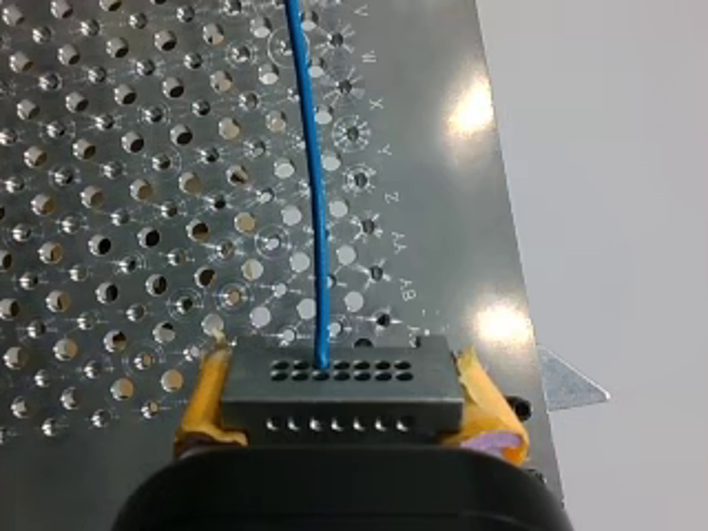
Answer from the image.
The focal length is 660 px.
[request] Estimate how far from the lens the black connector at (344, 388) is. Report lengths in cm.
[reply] 11 cm
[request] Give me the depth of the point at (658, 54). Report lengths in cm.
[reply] 31 cm
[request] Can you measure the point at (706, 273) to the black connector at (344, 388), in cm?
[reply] 26 cm
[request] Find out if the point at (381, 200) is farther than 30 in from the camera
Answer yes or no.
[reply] No
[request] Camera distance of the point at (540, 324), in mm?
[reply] 302 mm
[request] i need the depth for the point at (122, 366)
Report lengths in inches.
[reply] 11 in
